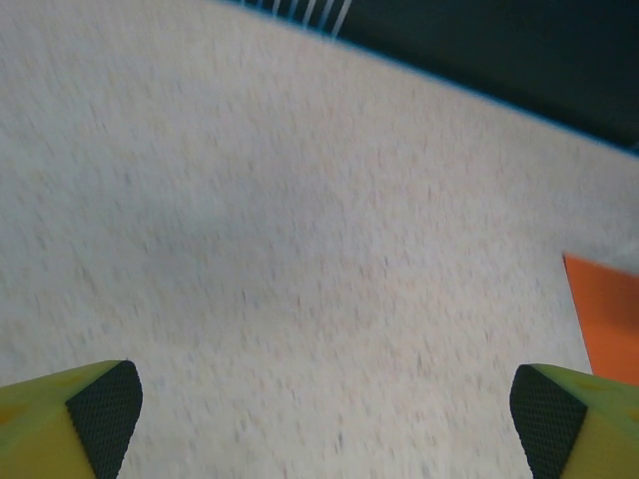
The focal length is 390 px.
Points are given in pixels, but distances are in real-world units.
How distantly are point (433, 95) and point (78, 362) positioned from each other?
44.5 cm

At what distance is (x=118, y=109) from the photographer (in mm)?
307

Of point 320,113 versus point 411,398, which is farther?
point 320,113

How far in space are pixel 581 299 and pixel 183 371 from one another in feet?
1.26

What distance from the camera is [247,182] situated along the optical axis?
1.041 feet

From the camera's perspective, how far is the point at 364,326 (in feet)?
0.96

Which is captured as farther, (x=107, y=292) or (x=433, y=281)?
(x=433, y=281)

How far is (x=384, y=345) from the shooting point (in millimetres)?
293

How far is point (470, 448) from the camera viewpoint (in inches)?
10.97

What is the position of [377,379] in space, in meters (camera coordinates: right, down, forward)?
(0.042, 0.101, 0.278)

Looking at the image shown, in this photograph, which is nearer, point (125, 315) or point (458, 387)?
point (125, 315)

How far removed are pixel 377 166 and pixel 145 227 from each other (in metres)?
0.22

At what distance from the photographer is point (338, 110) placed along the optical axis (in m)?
0.40

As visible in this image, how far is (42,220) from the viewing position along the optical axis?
0.25 metres

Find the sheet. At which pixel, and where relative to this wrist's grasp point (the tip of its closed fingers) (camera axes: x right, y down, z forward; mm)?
(611, 324), offset (296, 53, 298)

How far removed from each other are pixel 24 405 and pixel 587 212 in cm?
55.5

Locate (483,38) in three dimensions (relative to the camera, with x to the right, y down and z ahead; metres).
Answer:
(0.197, -0.241, 0.462)

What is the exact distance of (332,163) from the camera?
359mm
